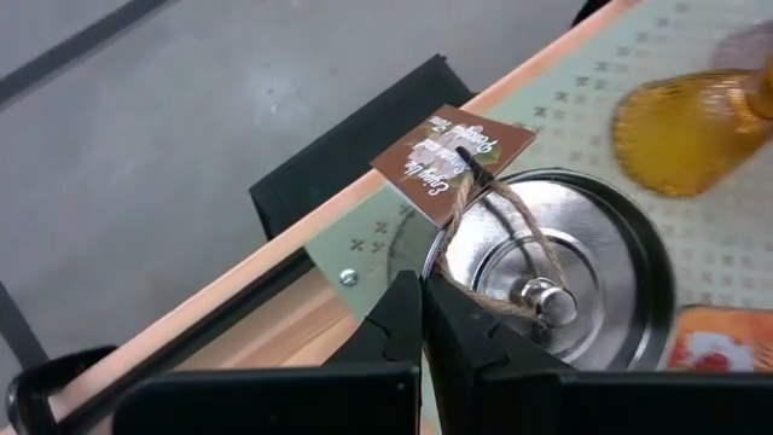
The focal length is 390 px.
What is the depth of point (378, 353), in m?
0.06
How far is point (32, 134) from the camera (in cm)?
118.1
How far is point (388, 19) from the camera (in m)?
1.25
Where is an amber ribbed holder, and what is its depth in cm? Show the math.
Pixel: (693, 120)
Opposite edges: (688, 75), (707, 189)
Size in pixels = √((707 - 688)² + (189 - 75)²) = 116 px
True size ≈ 6.8 cm
Depth = focal length · true size / size in pixels = 390 · 6.8 / 116 = 22.9 cm
